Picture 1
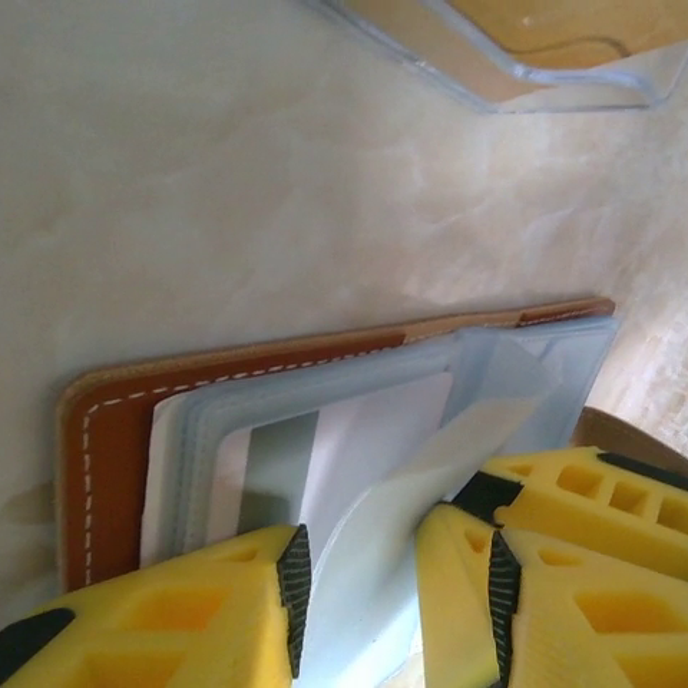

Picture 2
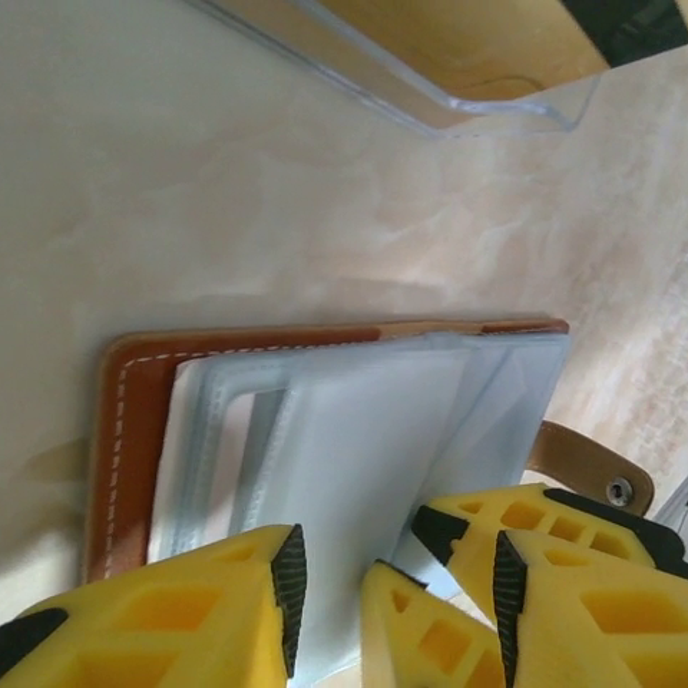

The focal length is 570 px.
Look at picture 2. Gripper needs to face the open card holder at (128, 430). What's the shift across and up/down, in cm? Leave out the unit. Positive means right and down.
(-4.3, -2.2)
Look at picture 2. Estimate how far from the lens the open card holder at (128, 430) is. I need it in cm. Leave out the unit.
8.7
